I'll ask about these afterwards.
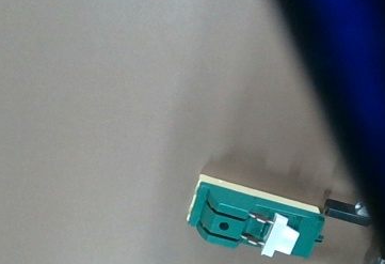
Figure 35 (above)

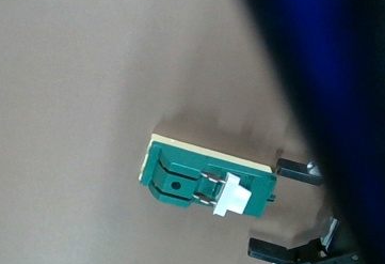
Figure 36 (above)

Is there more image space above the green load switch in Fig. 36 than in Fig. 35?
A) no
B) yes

A

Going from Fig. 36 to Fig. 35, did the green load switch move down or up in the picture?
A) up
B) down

B

